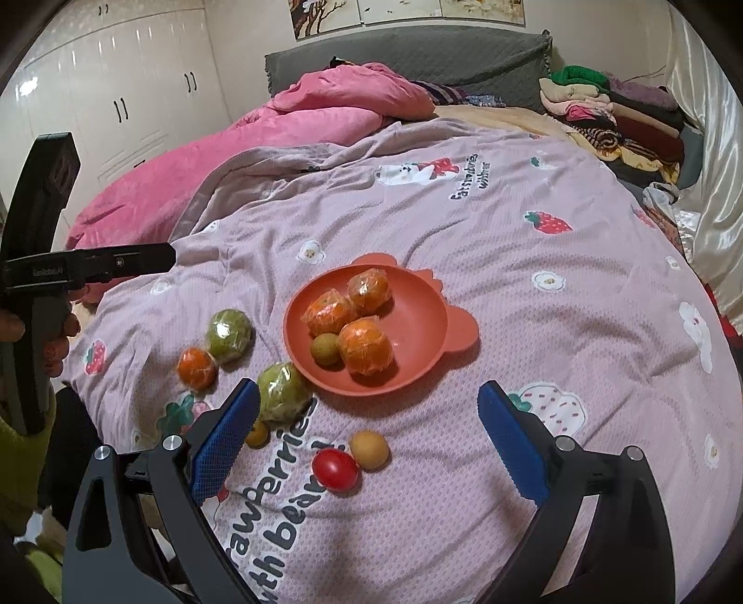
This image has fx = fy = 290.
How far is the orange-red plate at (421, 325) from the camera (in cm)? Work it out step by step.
Real span ≈ 14.1 cm
Edge pixels: (299, 369), (441, 283)
Span in pixels = √((441 − 299)² + (369 − 283)²) = 166 px
Distance = focal length × real span / span in pixels = 290 × 14.1 / 166 = 24.6 cm
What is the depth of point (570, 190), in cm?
39.0
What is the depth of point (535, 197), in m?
0.374
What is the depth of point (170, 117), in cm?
161.6
